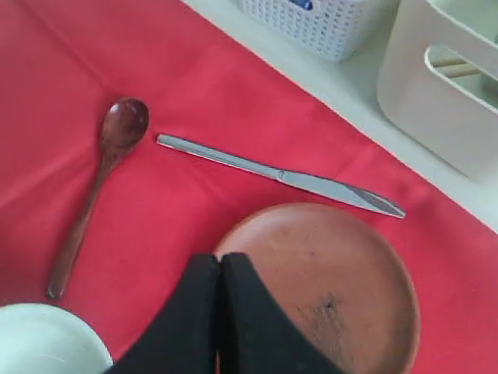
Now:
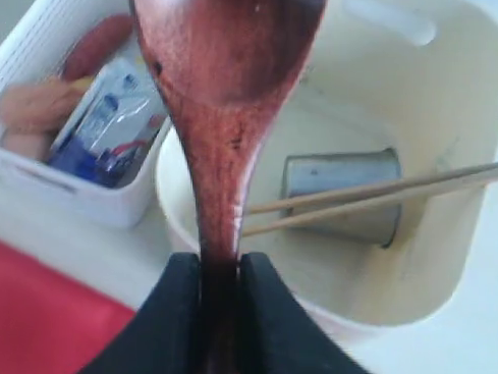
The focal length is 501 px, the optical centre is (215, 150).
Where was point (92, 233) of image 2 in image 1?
[303, 60]
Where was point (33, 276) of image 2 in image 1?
[255, 73]
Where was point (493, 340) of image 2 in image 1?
out of view
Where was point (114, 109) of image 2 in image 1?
out of view
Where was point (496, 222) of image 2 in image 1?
out of view
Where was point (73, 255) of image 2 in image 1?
[286, 71]
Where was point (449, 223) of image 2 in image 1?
out of view
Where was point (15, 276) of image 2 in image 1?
[242, 70]
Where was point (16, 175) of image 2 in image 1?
out of view
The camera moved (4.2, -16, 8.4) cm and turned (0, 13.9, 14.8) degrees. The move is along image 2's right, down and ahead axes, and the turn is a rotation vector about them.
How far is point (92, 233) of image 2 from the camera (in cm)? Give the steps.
In image 1: (303, 60)
Lens distortion: small
With the camera's turn undone = (303, 60) rotated by (0, -13.9, -14.8) degrees = (156, 57)
Disparity in y = 57 - 233 = -176 px
Pixels from centre = 57 - 150 = -93 px
Depth = (focal length × move down - pixels from centre × move ahead) / disparity = (501 × (-16) - (-93) × 8.4) / (-176) = (-8016 - (-781.2)) / (-176) = -7234.8 / (-176) = 41.1 cm
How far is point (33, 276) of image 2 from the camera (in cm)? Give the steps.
In image 1: (255, 73)
Lens distortion: small
With the camera's turn undone = (255, 73) rotated by (0, -13.9, -14.8) degrees = (112, 80)
Disparity in y = 80 - 276 = -196 px
Pixels from centre = 80 - 150 = -70 px
Depth = (focal length × move down - pixels from centre × move ahead) / disparity = (501 × (-16) - (-70) × 8.4) / (-196) = (-8016 - (-588)) / (-196) = -7428 / (-196) = 37.9 cm
